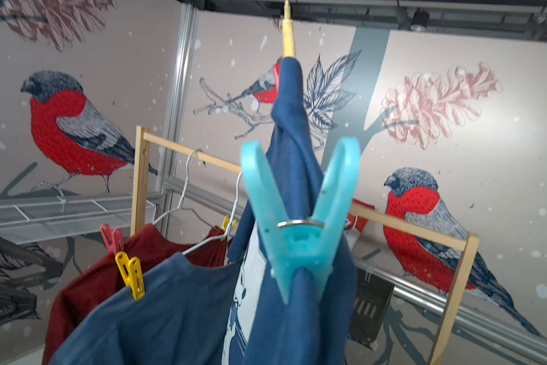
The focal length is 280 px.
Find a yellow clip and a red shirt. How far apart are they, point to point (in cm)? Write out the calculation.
Yellow clip: at (130, 266), depth ≈ 33.5 cm
Red shirt: at (98, 284), depth ≈ 37.9 cm
Difference across the image ≈ 7.7 cm
Depth difference = 37.9 - 33.5 = 4.4 cm
Straight-line distance = √(difference across the image² + depth difference²) = √(7.7² + 4.4²) = 8.9 cm
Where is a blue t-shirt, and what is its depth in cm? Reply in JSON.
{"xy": [138, 356], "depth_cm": 38.7}
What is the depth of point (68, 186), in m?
0.75
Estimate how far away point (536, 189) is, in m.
0.56
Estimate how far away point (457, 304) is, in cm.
36.4
